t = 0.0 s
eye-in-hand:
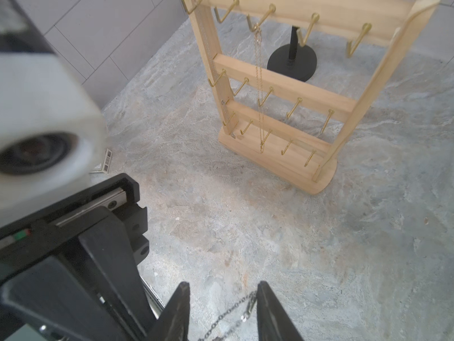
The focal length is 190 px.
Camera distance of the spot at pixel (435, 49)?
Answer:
Roughly 41.5 cm
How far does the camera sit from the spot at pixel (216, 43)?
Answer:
Roughly 28.6 cm
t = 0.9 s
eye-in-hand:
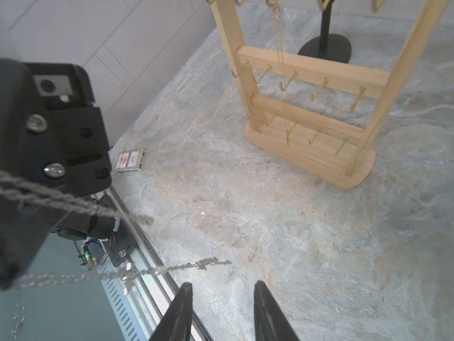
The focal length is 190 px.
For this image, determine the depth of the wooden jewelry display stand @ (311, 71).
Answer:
Roughly 24.3 cm
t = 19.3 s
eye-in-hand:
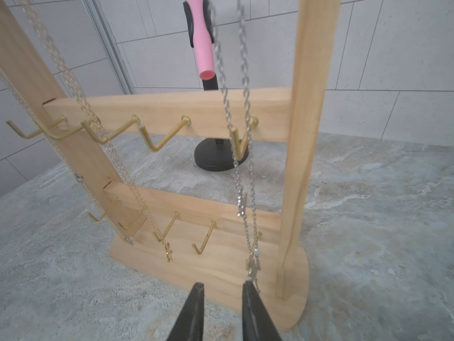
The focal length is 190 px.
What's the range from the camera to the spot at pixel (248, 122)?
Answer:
Roughly 9.6 cm
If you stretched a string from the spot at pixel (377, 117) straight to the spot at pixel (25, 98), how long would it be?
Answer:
Roughly 49.0 cm
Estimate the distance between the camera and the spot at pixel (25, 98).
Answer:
Roughly 15.1 cm
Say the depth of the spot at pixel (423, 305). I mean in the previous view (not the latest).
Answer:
Roughly 25.2 cm
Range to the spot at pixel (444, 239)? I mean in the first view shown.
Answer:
Roughly 31.0 cm
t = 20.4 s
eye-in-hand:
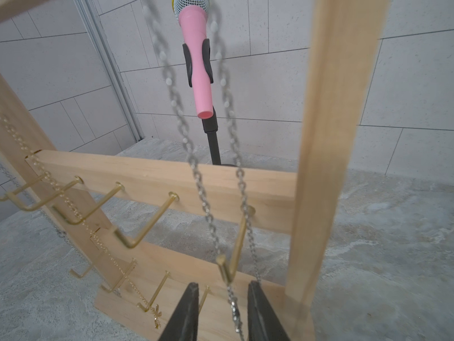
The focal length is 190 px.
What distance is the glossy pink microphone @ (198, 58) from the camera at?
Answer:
Roughly 25.4 cm
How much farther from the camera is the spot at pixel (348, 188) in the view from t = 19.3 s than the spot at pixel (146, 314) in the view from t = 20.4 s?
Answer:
8.0 cm
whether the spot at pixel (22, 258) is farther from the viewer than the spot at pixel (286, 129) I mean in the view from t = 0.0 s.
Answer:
No
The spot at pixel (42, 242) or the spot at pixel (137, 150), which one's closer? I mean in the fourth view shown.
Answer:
The spot at pixel (42, 242)
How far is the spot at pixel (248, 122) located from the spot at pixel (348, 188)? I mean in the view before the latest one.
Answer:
Roughly 26.0 cm
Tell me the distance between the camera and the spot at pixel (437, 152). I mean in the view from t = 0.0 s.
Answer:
Roughly 35.9 cm
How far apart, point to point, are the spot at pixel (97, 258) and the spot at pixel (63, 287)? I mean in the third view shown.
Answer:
Roughly 4.6 cm
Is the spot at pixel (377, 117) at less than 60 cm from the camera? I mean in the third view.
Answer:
Yes
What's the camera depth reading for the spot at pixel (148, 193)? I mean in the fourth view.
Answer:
Roughly 10.6 cm
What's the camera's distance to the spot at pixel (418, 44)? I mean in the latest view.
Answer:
Roughly 27.2 cm
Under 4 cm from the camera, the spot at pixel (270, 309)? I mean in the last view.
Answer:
No
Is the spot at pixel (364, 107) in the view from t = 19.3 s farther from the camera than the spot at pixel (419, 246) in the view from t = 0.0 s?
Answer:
Yes
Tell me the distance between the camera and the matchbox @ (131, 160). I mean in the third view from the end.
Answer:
Roughly 55.1 cm
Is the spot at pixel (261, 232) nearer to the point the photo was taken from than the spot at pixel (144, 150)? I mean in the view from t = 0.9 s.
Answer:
Yes
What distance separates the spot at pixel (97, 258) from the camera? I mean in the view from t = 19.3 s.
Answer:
Roughly 26.3 cm
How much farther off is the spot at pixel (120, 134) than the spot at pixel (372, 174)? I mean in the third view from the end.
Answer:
Roughly 38.3 cm
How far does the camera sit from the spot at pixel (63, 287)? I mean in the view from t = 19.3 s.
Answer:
Roughly 23.6 cm
